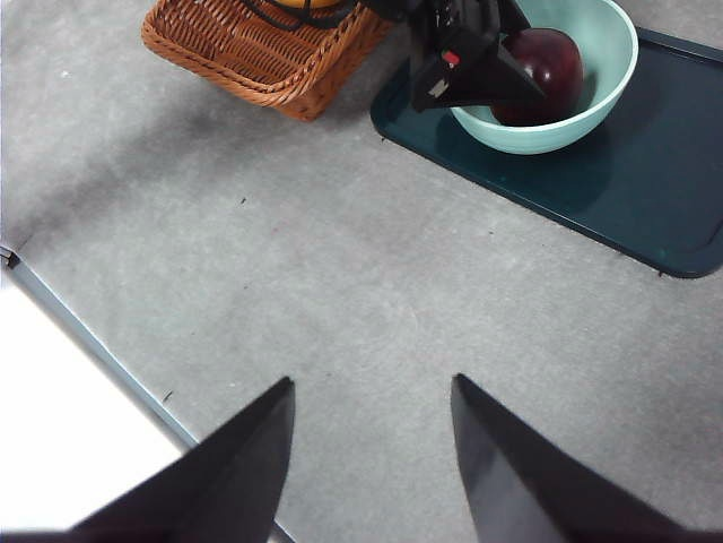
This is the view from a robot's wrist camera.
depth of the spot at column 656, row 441 272 mm
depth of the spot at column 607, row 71 327 mm
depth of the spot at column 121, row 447 348 mm
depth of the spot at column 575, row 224 325 mm
